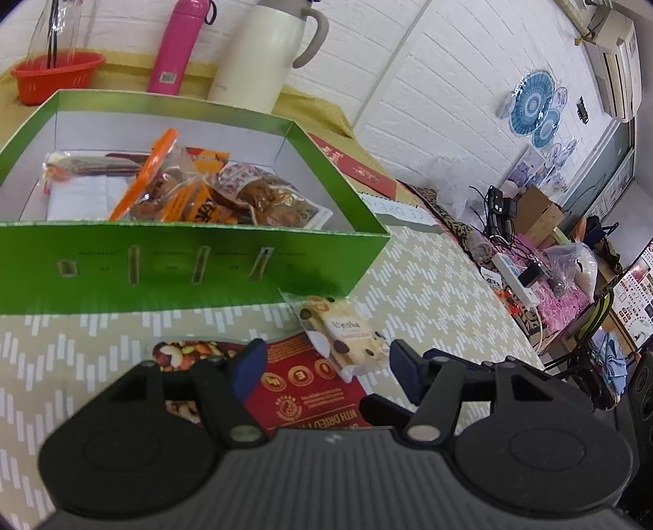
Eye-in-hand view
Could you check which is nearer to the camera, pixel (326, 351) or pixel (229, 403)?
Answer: pixel (229, 403)
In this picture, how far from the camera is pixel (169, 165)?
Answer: 0.136 m
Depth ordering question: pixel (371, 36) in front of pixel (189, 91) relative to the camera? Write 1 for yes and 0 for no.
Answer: 0
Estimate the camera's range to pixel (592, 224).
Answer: 2.106 m
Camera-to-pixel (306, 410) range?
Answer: 0.150 m
